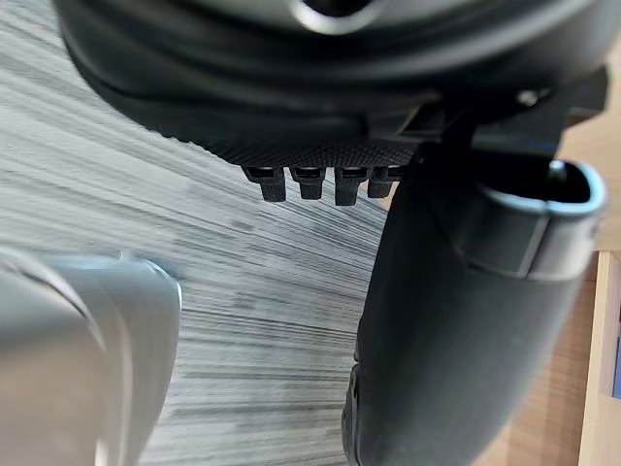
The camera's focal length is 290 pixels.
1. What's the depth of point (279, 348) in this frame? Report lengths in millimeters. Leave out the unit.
675
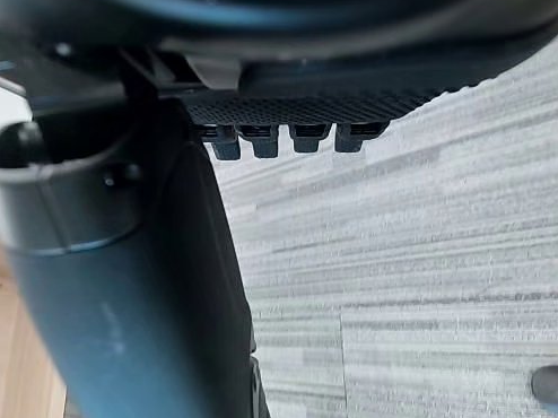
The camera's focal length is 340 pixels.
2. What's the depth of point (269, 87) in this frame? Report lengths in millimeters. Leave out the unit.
63
